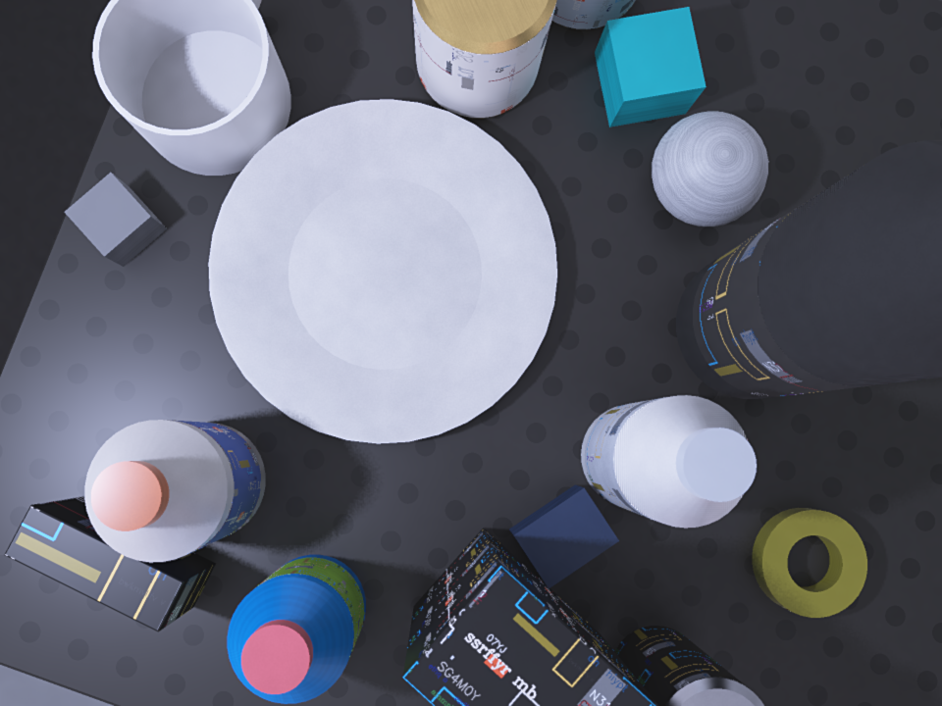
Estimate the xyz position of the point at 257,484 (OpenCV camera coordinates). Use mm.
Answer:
(-119, 73, 559)

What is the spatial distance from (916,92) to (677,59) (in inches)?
6.54

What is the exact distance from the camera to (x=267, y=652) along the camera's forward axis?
443mm

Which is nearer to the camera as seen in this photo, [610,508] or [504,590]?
[504,590]

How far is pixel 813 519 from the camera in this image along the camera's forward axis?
574mm

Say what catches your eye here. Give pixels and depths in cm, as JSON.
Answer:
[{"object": "bottle", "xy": [297, 630], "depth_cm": 44.9}, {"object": "box", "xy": [104, 571], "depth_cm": 50.6}]

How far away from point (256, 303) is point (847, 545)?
1.201 ft

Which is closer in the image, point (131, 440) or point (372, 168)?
point (131, 440)

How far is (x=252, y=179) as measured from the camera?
0.582 metres

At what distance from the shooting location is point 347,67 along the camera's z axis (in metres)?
0.607

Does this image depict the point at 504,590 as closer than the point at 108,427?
Yes

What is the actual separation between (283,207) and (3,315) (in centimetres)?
76.7

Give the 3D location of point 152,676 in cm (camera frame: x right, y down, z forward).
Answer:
(-18.2, 18.5, 57.4)

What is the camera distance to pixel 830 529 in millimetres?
574

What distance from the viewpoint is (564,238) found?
60.2 cm

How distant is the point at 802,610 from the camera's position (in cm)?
57.0

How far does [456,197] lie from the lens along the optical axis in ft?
1.956

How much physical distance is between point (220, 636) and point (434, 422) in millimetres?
174
